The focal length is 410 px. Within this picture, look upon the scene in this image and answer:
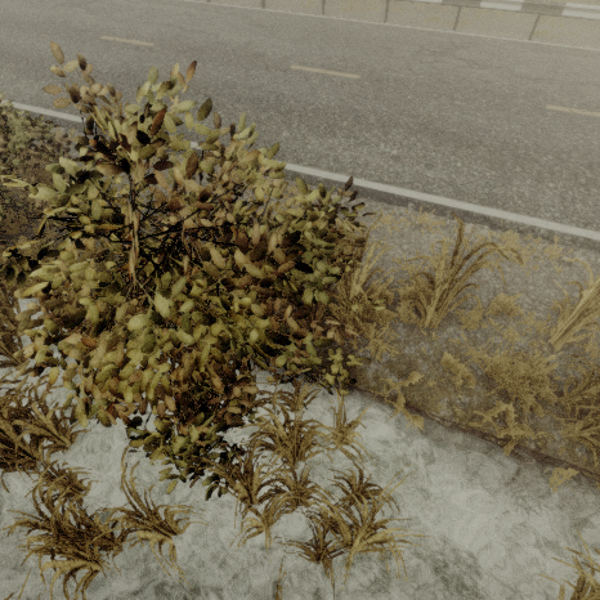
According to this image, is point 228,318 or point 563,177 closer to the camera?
point 228,318

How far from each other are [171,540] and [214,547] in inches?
19.4

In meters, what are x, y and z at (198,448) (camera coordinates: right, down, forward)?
(-0.98, 1.42, 3.94)

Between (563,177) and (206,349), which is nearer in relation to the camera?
(206,349)

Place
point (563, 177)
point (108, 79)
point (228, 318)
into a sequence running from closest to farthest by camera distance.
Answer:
point (228, 318), point (563, 177), point (108, 79)

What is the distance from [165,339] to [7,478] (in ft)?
12.3

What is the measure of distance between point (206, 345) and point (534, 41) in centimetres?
1275

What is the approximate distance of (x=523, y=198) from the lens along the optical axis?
7243mm

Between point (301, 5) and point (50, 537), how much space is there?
15.3m

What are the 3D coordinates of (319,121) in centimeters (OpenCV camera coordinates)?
(41, -380, 872)

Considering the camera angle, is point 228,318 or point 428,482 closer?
point 228,318

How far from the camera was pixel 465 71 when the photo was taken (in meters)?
9.88

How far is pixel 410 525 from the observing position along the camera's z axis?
4.82m

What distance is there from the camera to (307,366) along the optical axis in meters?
3.69

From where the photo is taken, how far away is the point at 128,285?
9.60 ft

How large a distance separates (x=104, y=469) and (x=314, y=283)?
3737 millimetres

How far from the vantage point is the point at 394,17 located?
12638mm

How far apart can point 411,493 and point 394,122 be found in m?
7.04

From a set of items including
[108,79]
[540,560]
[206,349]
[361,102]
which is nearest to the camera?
[206,349]

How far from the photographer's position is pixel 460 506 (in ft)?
16.2

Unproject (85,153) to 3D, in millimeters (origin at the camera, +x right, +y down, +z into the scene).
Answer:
(-1722, -1174, 3235)

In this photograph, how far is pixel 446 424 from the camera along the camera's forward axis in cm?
532

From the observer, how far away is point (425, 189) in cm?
745
